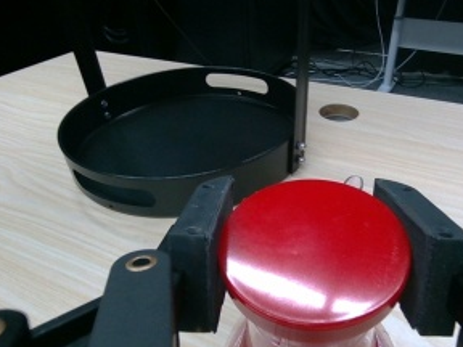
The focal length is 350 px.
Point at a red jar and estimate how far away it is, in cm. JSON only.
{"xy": [315, 254], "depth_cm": 7.2}
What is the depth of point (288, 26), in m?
2.097
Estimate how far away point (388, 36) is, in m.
1.994
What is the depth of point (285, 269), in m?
0.069
